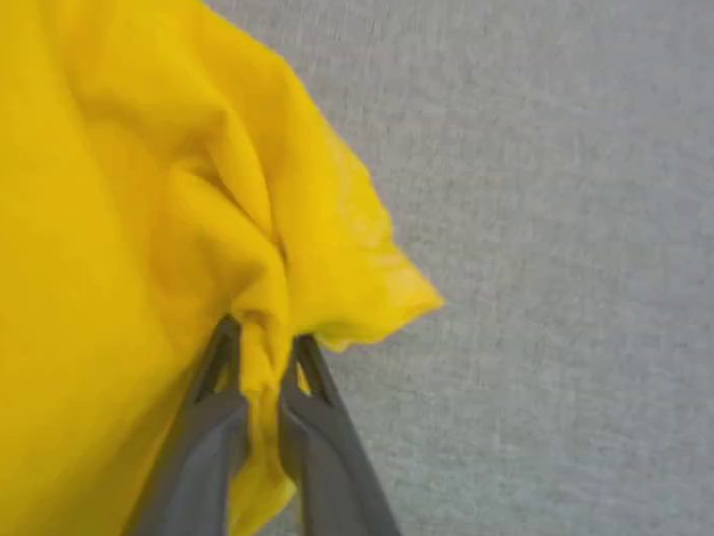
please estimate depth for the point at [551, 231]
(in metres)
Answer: 0.161 m
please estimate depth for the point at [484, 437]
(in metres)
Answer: 0.137 m
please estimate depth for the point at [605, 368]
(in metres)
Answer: 0.154 m
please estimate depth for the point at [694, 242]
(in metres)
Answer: 0.176 m
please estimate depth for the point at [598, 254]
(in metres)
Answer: 0.163 m
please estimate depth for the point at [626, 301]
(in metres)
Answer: 0.162 m
